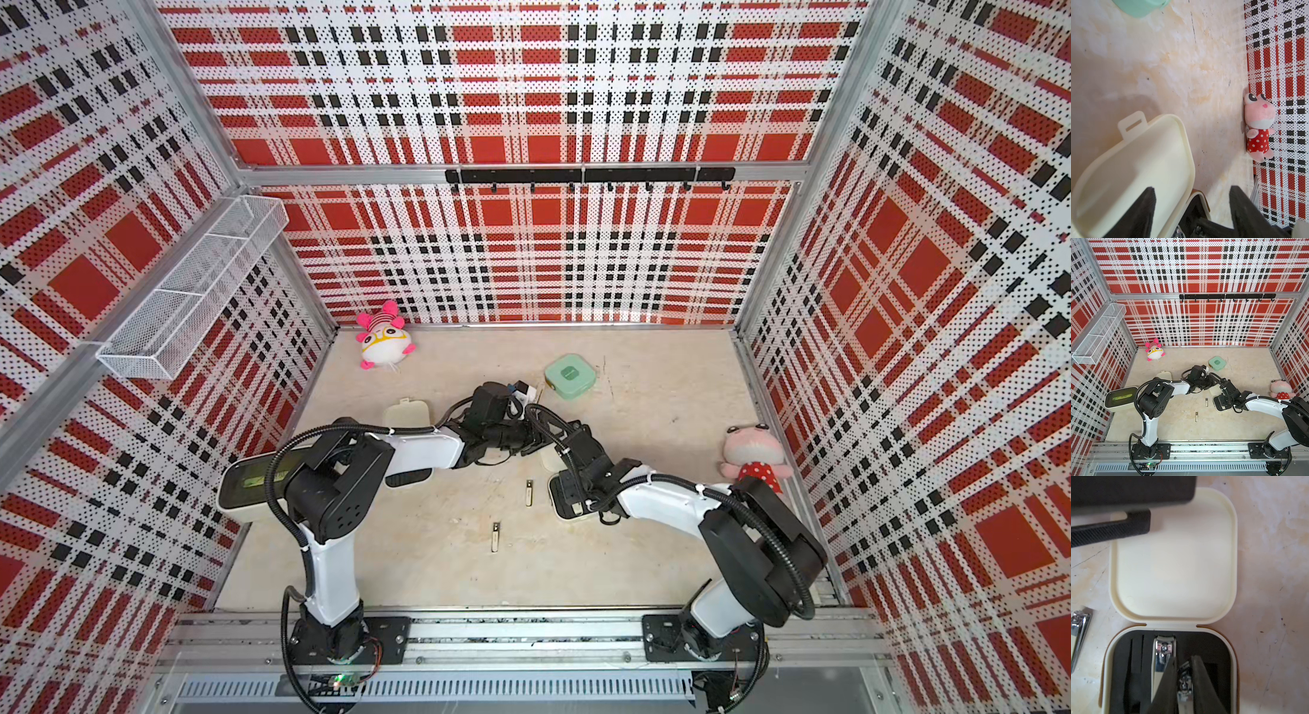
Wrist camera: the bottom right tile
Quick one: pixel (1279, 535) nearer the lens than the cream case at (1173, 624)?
No.

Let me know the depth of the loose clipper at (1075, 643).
117 mm.

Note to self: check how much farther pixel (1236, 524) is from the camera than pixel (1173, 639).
27 mm.

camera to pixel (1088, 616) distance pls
124 mm.

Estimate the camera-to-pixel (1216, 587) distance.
133 mm.

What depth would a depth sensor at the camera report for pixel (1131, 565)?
131 mm.

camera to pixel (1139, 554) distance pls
132 mm.

